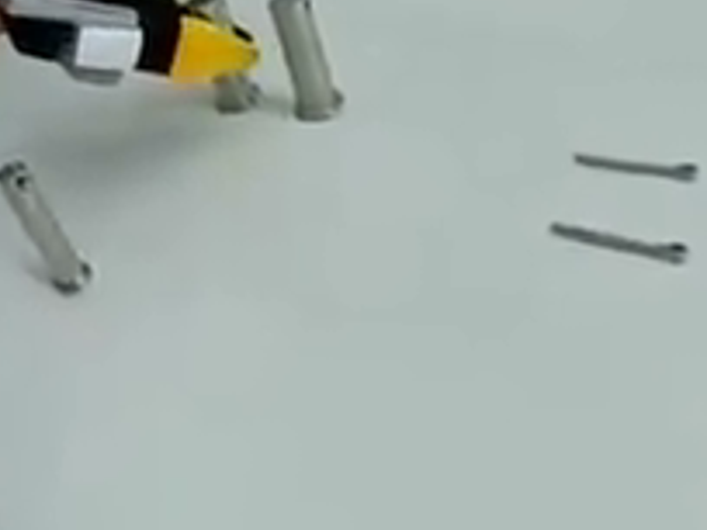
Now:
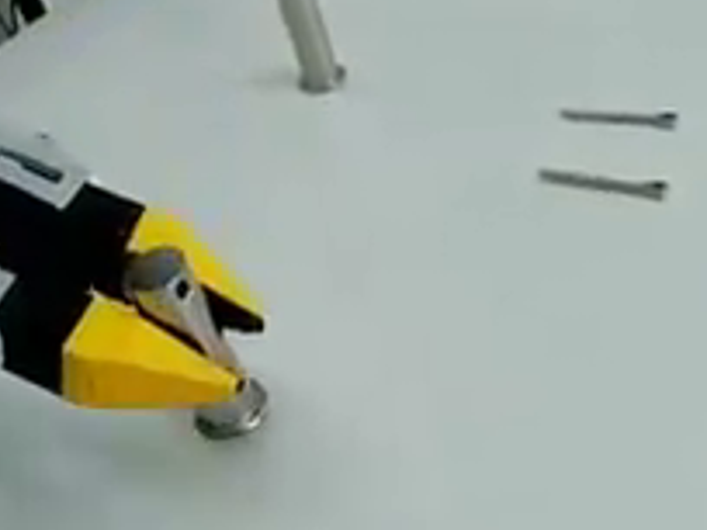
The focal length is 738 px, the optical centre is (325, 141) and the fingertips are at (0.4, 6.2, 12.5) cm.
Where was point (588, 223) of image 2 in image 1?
[598, 277]
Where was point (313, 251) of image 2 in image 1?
[303, 294]
